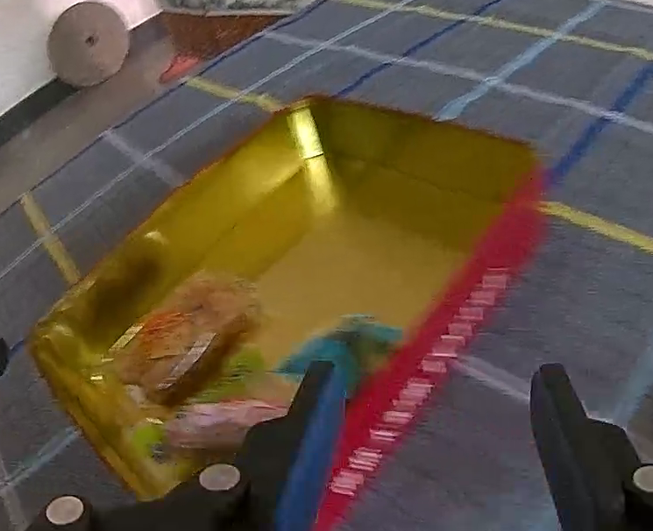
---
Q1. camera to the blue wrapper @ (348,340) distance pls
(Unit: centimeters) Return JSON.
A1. {"answer_cm": 23.0}

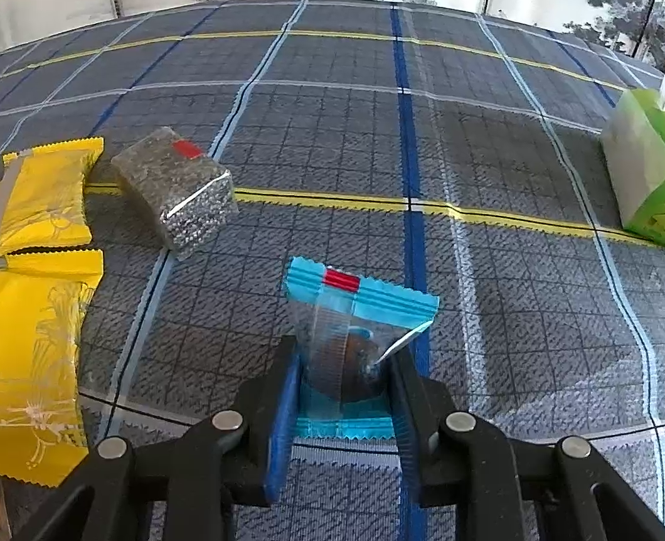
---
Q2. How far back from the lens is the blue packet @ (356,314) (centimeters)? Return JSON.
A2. {"answer_cm": 9.9}

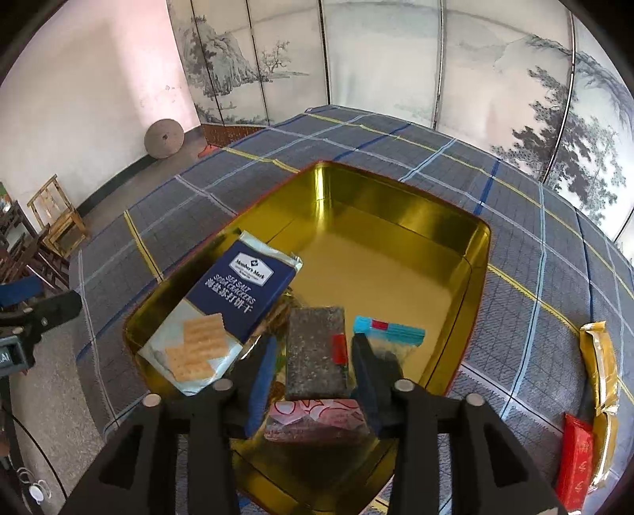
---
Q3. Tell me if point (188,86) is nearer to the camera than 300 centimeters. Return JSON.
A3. {"answer": true}

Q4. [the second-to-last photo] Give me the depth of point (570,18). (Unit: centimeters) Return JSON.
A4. {"answer_cm": 70.8}

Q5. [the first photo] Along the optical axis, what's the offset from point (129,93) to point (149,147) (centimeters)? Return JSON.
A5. {"answer_cm": -192.6}

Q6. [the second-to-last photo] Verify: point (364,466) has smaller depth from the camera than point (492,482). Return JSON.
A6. {"answer": false}

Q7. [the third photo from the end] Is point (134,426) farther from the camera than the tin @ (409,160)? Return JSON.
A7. {"answer": false}

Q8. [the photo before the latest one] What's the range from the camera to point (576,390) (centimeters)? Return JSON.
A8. {"answer_cm": 11.9}

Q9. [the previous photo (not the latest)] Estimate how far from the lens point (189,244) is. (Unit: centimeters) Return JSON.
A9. {"answer_cm": 15.4}

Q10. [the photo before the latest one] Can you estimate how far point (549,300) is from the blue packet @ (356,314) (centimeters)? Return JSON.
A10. {"answer_cm": 9.5}

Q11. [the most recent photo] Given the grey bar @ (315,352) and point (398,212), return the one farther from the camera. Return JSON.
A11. {"answer": "point (398,212)"}

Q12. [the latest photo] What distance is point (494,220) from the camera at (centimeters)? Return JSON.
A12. {"answer_cm": 23.0}

